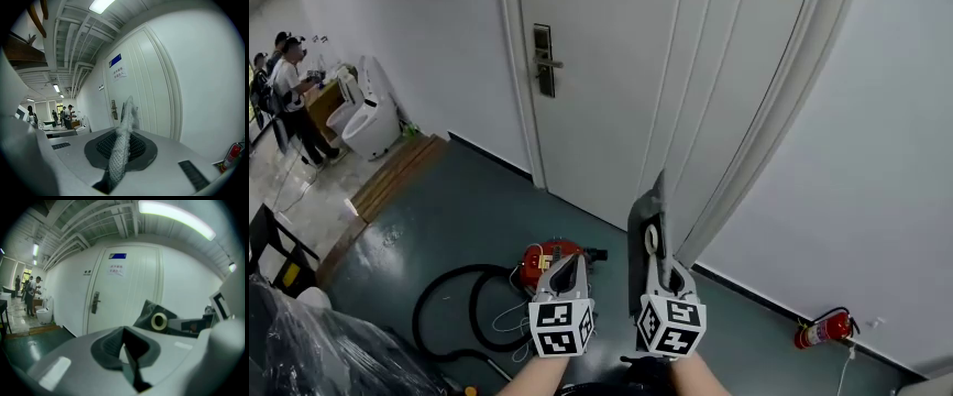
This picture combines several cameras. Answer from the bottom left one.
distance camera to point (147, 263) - 76.2 cm
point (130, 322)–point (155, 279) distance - 68.1 cm
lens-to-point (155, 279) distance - 71.9 cm
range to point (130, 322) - 74.2 cm
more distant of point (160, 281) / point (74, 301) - point (74, 301)
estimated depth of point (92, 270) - 98.2 cm
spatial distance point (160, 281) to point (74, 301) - 160.1 cm
